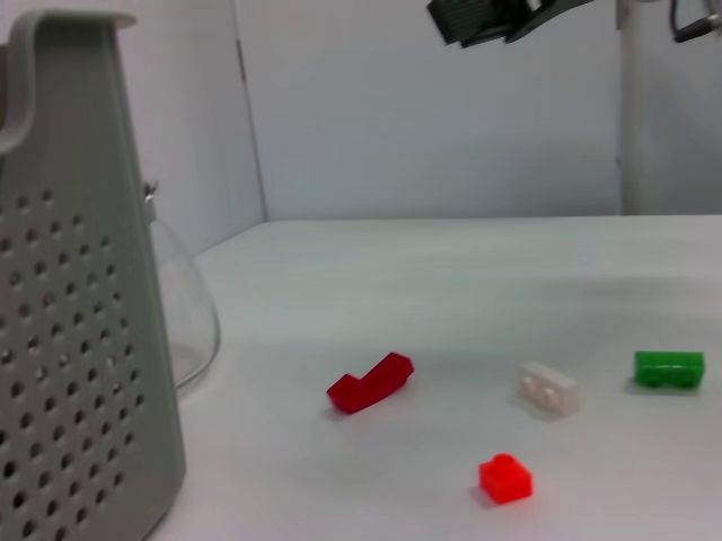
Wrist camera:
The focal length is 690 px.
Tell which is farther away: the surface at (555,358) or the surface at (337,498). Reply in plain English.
The surface at (555,358) lies farther out.
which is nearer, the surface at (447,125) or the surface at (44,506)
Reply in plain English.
The surface at (44,506), it seems.
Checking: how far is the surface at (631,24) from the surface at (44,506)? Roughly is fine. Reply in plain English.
About 647 mm apart.
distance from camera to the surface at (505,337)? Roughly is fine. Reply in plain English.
The surface at (505,337) sits about 423 mm away.
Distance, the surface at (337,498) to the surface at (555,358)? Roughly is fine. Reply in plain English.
It's about 164 mm.
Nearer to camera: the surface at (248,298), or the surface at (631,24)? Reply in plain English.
The surface at (248,298) is closer to the camera.
